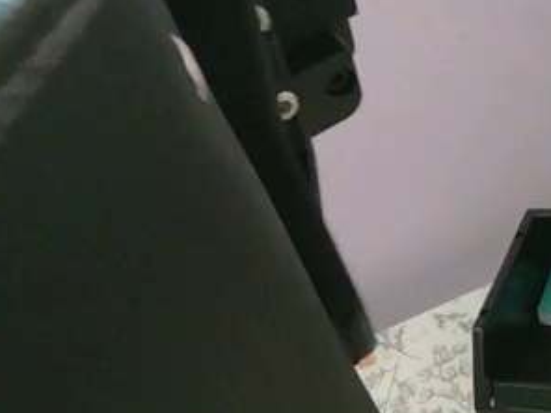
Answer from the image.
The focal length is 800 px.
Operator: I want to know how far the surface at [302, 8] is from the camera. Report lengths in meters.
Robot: 0.177 meters
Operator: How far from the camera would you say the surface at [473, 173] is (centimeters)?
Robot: 72.0 centimeters
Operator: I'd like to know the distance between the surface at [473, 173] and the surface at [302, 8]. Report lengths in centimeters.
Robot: 57.1 centimeters
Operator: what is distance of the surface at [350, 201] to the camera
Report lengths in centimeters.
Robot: 72.3 centimeters
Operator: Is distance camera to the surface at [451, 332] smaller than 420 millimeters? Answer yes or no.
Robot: no
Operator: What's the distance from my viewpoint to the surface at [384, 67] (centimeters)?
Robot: 66.4 centimeters
